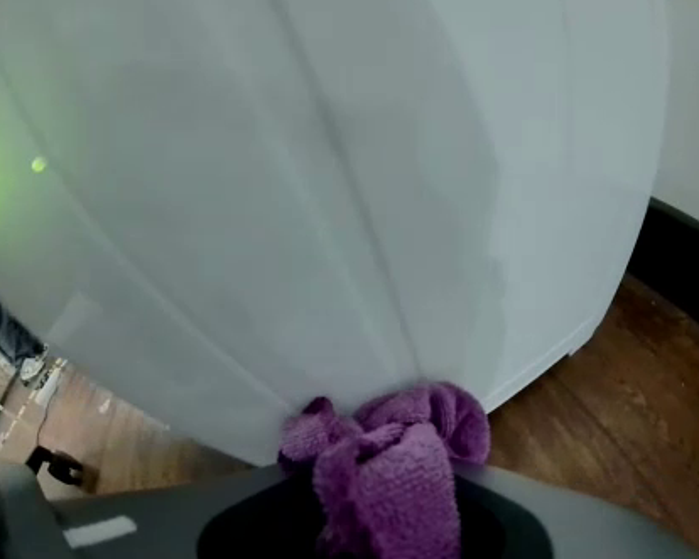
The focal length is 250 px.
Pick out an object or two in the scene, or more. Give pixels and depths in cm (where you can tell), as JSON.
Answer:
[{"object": "white panel", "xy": [355, 159]}, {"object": "cloth", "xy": [395, 487], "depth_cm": 5.6}]

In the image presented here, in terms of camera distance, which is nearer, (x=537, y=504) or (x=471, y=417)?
(x=537, y=504)

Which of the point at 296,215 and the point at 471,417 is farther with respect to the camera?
the point at 471,417

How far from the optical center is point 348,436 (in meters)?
0.084

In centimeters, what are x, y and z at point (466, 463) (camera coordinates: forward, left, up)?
(7.2, -4.2, -6.7)

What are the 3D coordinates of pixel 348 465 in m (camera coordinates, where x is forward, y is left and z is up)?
(0.066, 0.002, -0.056)

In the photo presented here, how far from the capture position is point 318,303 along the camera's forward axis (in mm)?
71

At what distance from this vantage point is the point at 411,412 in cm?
8.9

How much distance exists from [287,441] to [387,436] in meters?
0.037

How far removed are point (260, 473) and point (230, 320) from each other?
53 mm

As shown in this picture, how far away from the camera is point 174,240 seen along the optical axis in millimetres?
54

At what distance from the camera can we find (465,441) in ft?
0.289

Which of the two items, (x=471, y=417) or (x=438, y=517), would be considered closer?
(x=438, y=517)

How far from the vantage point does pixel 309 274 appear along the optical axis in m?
0.067

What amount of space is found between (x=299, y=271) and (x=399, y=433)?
0.211 ft

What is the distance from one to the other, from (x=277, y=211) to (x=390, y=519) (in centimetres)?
8.4

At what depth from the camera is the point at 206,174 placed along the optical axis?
1.97 inches

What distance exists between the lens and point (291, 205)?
0.190ft
